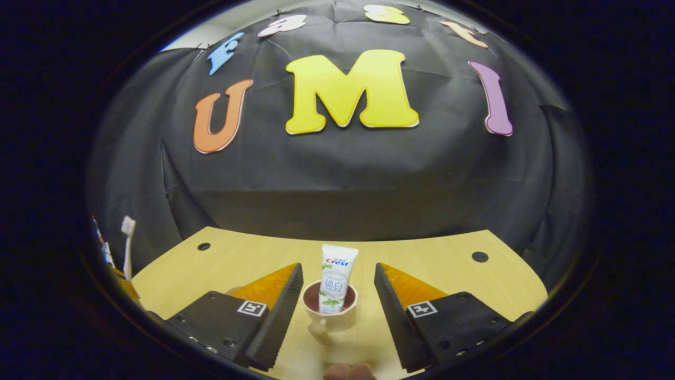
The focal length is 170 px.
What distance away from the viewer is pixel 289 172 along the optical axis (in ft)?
1.484

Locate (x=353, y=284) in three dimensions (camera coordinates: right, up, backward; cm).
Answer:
(3.3, -22.7, -32.8)

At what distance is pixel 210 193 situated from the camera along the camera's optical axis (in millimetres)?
509

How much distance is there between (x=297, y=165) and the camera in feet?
1.457

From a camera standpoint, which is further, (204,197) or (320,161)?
(204,197)

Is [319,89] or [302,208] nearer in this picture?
[319,89]

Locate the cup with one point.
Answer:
(331, 311)

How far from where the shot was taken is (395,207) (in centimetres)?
44.8

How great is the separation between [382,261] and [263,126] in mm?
536

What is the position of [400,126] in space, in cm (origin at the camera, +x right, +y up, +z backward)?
(15.4, 19.0, -37.2)

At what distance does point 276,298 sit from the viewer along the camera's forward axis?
8.2cm

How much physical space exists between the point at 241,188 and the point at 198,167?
242 millimetres

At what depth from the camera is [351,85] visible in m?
0.359

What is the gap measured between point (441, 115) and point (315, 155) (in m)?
0.360

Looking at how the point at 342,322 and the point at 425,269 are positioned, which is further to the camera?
the point at 425,269

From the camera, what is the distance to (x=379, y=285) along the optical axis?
0.116 metres

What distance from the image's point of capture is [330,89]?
0.370 meters

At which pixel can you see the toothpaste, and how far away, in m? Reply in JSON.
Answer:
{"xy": [335, 279], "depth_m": 0.202}

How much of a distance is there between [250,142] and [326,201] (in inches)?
12.11
